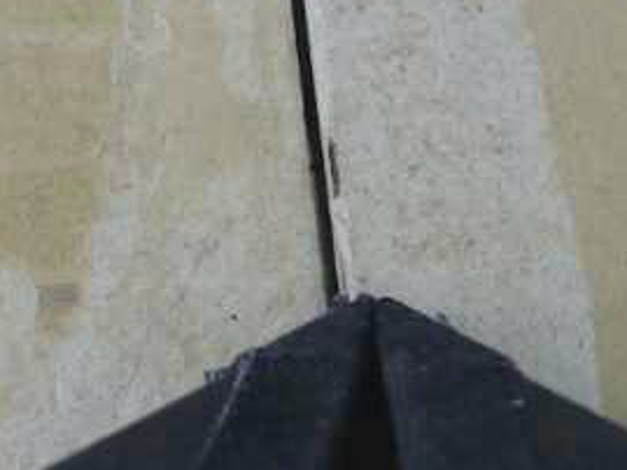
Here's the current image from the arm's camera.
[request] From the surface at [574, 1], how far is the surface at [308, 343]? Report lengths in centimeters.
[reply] 8.0
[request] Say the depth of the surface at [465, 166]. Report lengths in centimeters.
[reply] 18.8
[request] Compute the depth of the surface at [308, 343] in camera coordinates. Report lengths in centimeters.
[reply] 14.3
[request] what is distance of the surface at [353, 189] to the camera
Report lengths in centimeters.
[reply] 18.8
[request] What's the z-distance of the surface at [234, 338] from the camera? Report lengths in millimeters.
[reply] 179
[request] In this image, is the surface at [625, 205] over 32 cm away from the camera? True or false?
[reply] false
